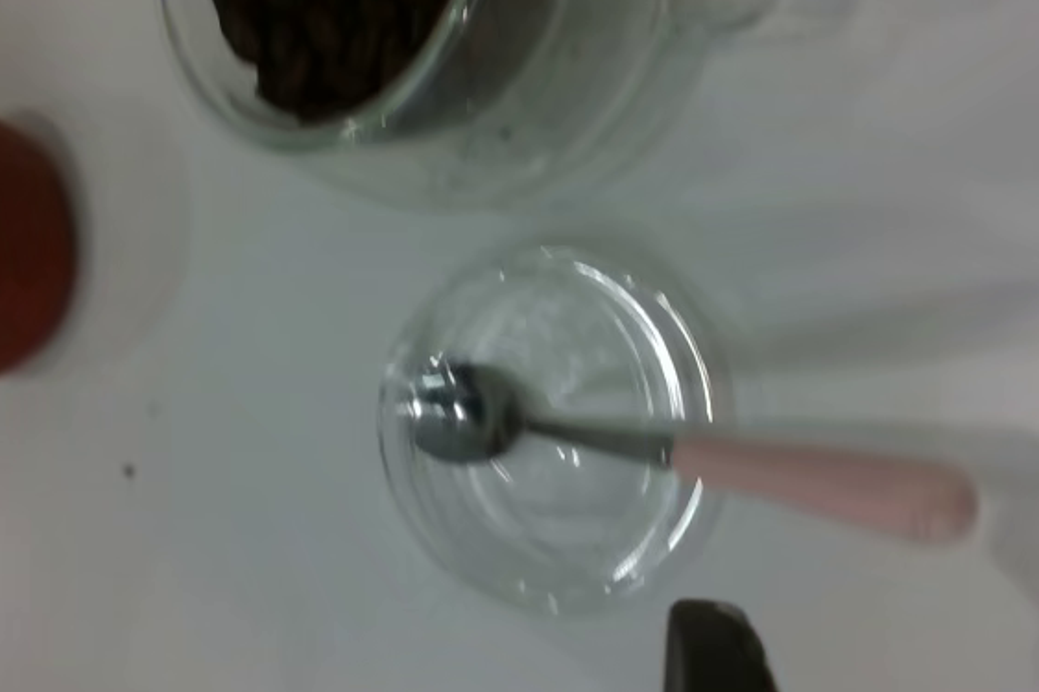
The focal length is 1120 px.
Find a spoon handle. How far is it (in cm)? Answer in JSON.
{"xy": [916, 501], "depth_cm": 18.2}
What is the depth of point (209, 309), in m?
0.35
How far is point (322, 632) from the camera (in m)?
0.33
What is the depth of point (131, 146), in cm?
36.9
